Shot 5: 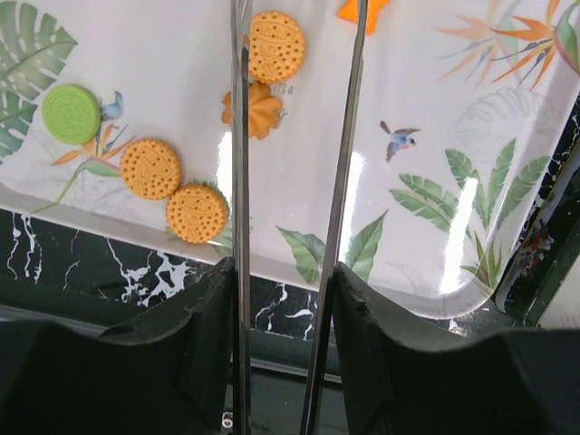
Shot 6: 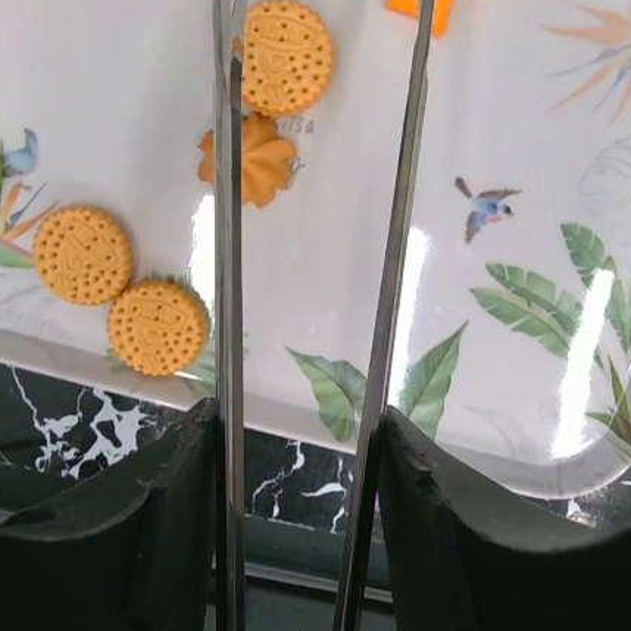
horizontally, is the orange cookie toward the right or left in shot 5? left
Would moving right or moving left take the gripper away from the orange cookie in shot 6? right
